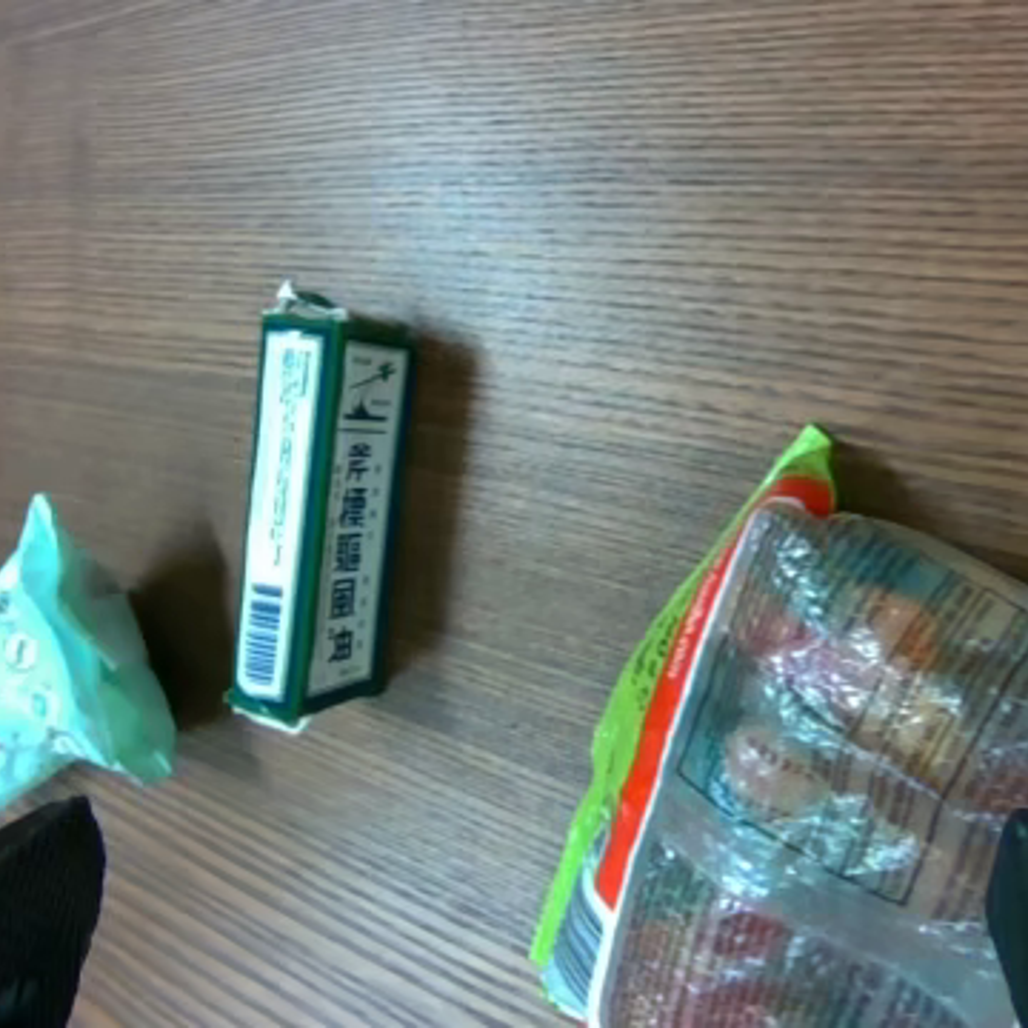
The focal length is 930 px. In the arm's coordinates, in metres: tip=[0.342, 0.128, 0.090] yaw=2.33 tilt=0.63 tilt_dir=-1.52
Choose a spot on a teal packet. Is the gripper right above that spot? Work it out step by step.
Teal packet: at (12, 675)
Where the gripper would land: (741, 713)
Error right in the picture ≈ -0.204 m
Error up in the picture ≈ -0.016 m (as if seen from straight overhead; perspective puts the point's pixel above the landing spot)
Picture right, in the arm's axes = (cos(yaw), sin(yaw)) = (cos(2.33), sin(2.33)) = (-0.688, 0.725)
Picture up, in the arm's axes = (-sin(yaw), cos(yaw)) = (-0.725, -0.688)
Move = error right · picture right + error up · picture up = -0.204 · (-0.688, 0.725) + (-0.016) · (-0.725, -0.688) = (0.152, -0.137) m
Goal = tip + move = (0.342, 0.128) + (0.152, -0.137) = (0.494, -0.009) m
Length of the move = √(0.152² + (-0.137)²) = 0.205 m
Lined up (within 0.02 m)? 0.205 ≥ 0.02, so no
